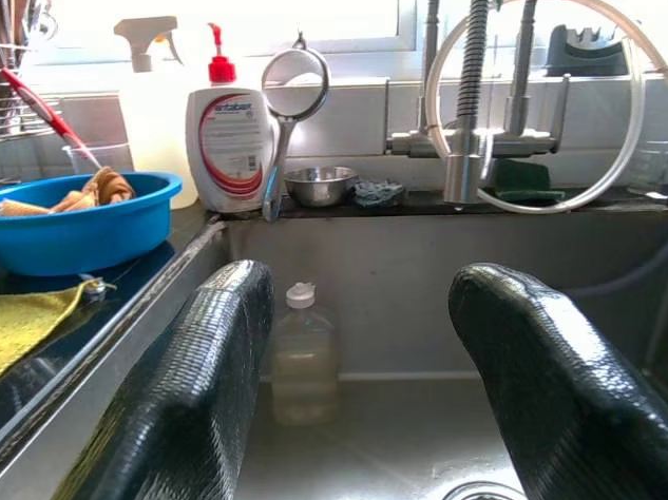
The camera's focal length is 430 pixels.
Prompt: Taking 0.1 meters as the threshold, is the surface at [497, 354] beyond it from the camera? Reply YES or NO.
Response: NO.

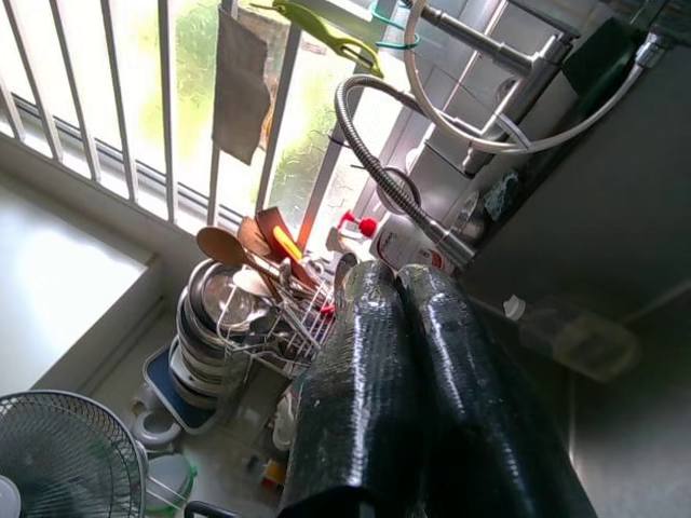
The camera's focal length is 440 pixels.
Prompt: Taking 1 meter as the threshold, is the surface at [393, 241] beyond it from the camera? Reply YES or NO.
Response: NO.

